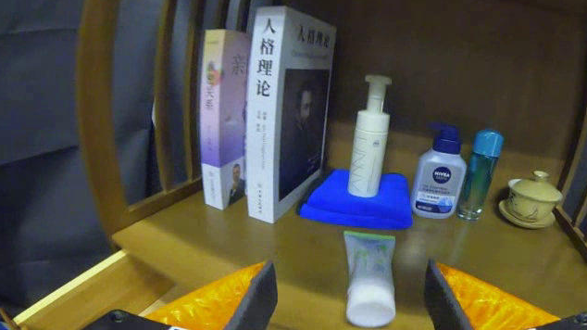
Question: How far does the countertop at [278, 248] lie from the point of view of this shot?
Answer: 30.7 cm

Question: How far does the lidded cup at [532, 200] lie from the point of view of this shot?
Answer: 29.0 cm

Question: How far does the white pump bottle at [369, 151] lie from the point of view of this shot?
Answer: 37.2 cm

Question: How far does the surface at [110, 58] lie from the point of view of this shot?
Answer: 24.2 cm

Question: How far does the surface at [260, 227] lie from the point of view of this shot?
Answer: 34.6 cm

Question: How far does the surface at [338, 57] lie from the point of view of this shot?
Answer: 45.4 cm

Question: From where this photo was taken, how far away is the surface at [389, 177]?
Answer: 45.0 cm

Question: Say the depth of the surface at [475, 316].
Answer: 8.2 cm

